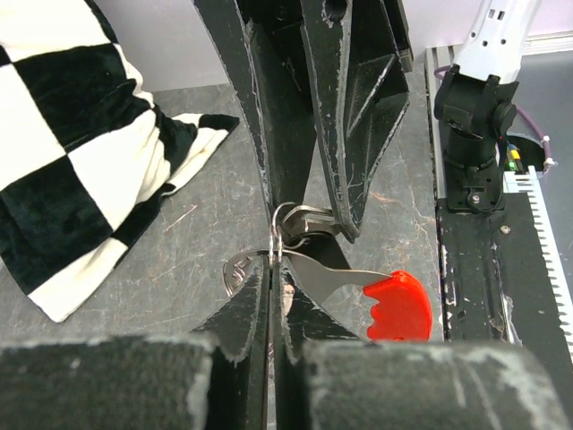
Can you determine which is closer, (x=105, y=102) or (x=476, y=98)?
(x=476, y=98)

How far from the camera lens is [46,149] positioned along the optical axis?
53.0 centimetres

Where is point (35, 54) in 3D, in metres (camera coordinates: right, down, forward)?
(-0.341, -0.218, 0.512)

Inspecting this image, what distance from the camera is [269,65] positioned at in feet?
0.518

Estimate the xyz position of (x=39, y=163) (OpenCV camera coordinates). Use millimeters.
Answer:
(-346, -72, 530)

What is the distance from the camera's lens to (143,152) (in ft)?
2.003

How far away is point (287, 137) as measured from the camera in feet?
0.544

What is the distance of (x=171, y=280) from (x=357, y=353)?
0.557m

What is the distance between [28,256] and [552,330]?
26.27 inches

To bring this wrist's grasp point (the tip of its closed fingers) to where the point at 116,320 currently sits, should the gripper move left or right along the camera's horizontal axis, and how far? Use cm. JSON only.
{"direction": "left", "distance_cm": 23.2}

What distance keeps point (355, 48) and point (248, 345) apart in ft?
0.456

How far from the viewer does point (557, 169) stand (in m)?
0.533

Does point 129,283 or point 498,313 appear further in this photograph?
point 129,283

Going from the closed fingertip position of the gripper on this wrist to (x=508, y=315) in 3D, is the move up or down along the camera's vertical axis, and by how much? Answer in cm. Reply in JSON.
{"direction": "down", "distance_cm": 9.2}

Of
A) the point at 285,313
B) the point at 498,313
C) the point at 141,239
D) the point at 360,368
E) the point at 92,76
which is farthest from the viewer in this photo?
the point at 141,239

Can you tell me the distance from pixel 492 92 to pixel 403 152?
18.4 centimetres

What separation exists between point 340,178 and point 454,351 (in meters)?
0.109

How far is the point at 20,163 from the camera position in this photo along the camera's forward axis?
1.711 ft

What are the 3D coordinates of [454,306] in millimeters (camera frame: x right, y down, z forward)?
(193, 106, 449)

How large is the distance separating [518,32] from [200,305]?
49.5 cm

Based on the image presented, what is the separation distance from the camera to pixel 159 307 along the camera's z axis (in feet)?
1.748

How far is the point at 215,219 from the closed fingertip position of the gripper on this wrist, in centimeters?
47.6

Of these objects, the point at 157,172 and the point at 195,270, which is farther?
the point at 157,172

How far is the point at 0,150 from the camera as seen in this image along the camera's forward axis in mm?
512

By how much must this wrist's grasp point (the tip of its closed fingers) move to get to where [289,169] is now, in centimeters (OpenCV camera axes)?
(0.7, -3.8, 1.4)

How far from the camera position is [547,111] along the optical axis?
1.977ft

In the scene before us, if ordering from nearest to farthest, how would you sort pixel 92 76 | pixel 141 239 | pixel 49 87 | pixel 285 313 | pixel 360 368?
1. pixel 360 368
2. pixel 285 313
3. pixel 49 87
4. pixel 92 76
5. pixel 141 239
